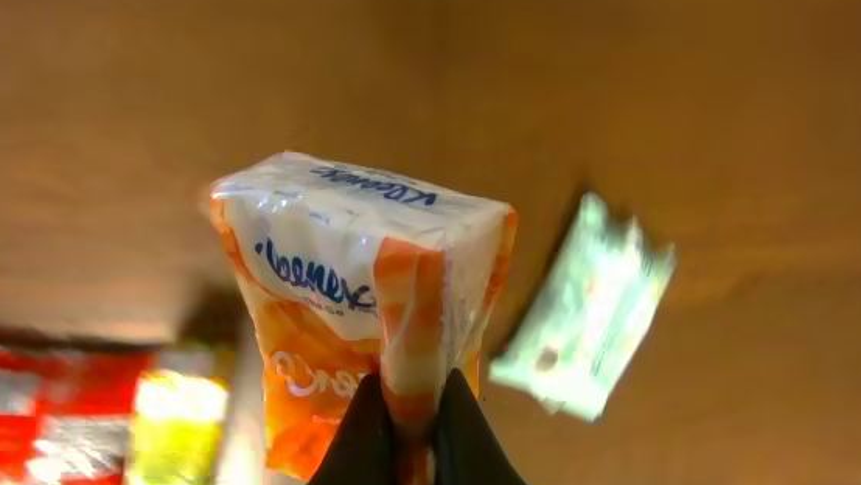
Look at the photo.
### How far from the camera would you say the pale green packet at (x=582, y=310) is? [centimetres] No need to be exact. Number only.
35

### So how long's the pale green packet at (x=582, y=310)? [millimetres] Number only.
149

